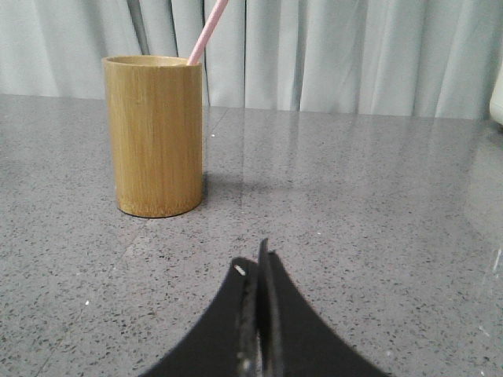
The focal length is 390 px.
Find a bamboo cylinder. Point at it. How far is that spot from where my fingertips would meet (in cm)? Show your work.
Where the fingertips would meet: pixel (258, 285), depth ≈ 11.7 cm
Bamboo cylinder: pixel (155, 133), depth ≈ 31.4 cm
Forward = object depth − fingertip depth = 31.4 − 11.7 = 19.7 cm
Right of the fingertips ≈ -7.9 cm
Down from the fingertips ≈ -6.9 cm
Total distance = √(forward² + right² + down²) = √(19.7² + (-7.9)² + (-6.9)²) = 22.3 cm
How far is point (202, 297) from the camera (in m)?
0.249
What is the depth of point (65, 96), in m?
0.799
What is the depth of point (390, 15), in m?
0.655
